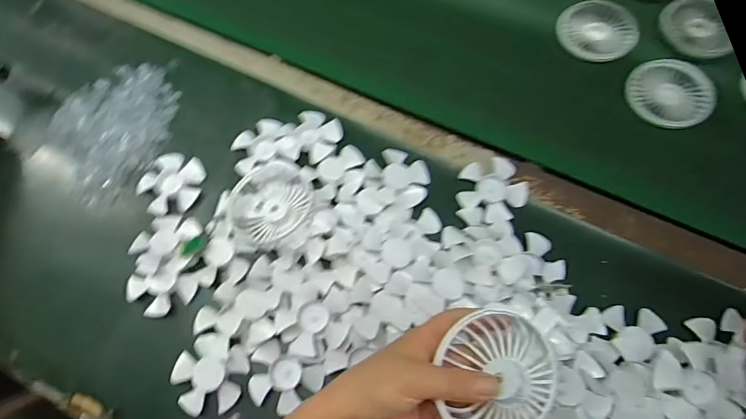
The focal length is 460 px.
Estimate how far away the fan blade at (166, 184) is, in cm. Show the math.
Opposite edges: (137, 183), (201, 183)
Real size ≈ 7.2 cm
Size in the image = 201 − 137 = 64 px
Depth = focal length × real size ÷ size in the image = 460 × 7.2 ÷ 64 = 51.8 cm
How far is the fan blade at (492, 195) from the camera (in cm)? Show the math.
Opposite edges: (455, 196), (528, 195)
Real size ≈ 7.8 cm
Size in the image = √((528 − 455)² + (196 − 195)²) = 73 px
Depth = focal length × real size ÷ size in the image = 460 × 7.8 ÷ 73 = 49.2 cm
